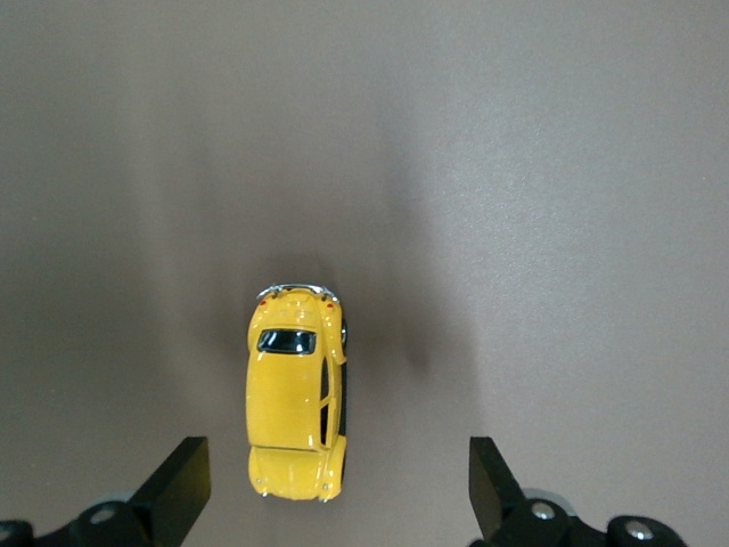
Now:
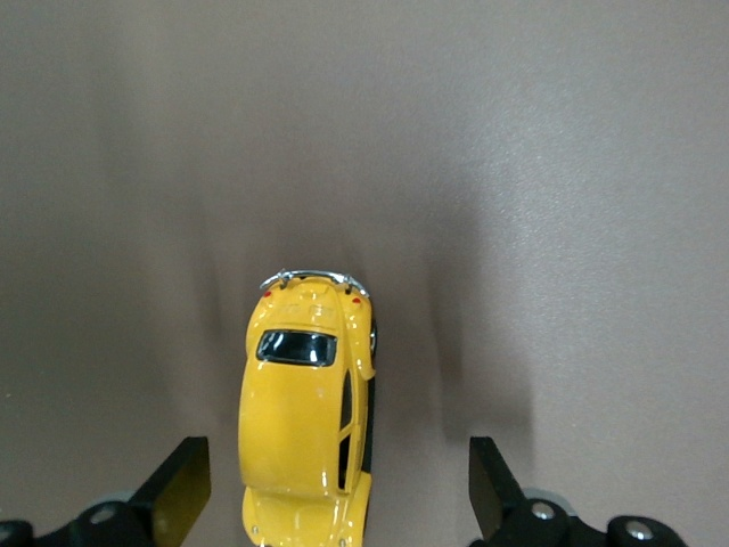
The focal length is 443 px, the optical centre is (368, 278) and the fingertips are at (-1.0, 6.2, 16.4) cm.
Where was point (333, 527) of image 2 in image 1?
[317, 476]
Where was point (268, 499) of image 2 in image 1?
[268, 456]
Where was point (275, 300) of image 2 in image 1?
[268, 307]
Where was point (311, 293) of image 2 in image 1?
[296, 301]
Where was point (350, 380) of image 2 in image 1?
[327, 364]
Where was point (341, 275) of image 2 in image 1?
[318, 286]
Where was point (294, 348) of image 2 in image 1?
[285, 342]
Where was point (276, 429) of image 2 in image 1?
[273, 404]
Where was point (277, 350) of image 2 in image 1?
[272, 344]
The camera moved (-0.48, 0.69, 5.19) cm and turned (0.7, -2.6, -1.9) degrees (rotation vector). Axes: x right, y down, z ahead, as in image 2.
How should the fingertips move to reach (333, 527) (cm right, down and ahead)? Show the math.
In image 1: (317, 476)
Lens distortion: small
Corrected for the turn = (317, 476) rotated by (-0.7, 2.6, 1.9) degrees = (330, 480)
Disparity in y = 480 - 527 = -47 px
Pixels from centre = 480 - 278 = 202 px
Depth = (focal length · move down - pixels from centre · move ahead) / disparity = (443 · 0.69 - 202 · 5.19) / (-47) = (305.67 - 1048.38) / (-47) = -742.71 / (-47) = 15.8 cm
Right of the camera = (x - centre x) · depth / focal length = (333 - 368) · 15.8 / 443 = -1.2 cm
Down from the camera = (y - centre y) · depth / focal length = (527 - 278) · 15.8 / 443 = 8.9 cm
Offset = (right, down, depth) - fingertips = (-1.2, 8.9, 15.8) - (-1.0, 6.2, 16.4) = (-0.2, 2.7, -0.6) cm
Would the fingertips close on that exact spot? no
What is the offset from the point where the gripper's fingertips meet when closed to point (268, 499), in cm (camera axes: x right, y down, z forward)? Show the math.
In image 1: (268, 456)
Lens distortion: small
Corrected for the turn = (268, 456) rotated by (-0.7, 2.6, 1.9) degrees = (283, 458)
Disparity in y = 458 - 499 = -41 px
Pixels from centre = 458 - 278 = 180 px
Depth = (focal length · move down - pixels from centre · move ahead) / disparity = (443 · 0.69 - 180 · 5.19) / (-41) = (305.67 - 934.2) / (-41) = -628.53 / (-41) = 15.3 cm
Right of the camera = (x - centre x) · depth / focal length = (268 - 368) · 15.3 / 443 = -3.5 cm
Down from the camera = (y - centre y) · depth / focal length = (499 - 278) · 15.3 / 443 = 7.6 cm
Offset = (right, down, depth) - fingertips = (-3.5, 7.6, 15.3) - (-1.0, 6.2, 16.4) = (-2.5, 1.4, -1.1) cm
Would the fingertips close on that exact spot? maybe
